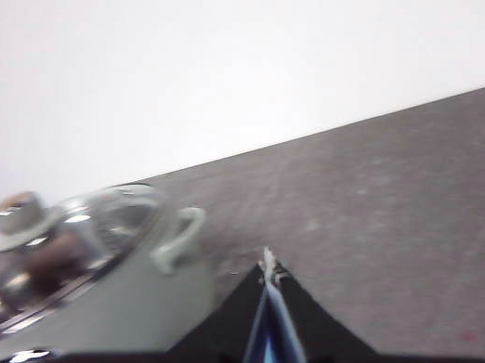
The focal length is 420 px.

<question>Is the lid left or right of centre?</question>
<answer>Left.</answer>
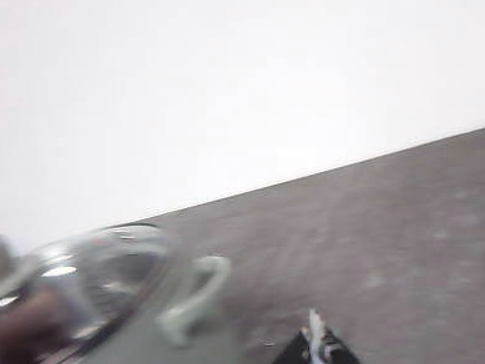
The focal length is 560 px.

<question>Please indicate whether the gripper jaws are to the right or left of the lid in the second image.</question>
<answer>Right.</answer>
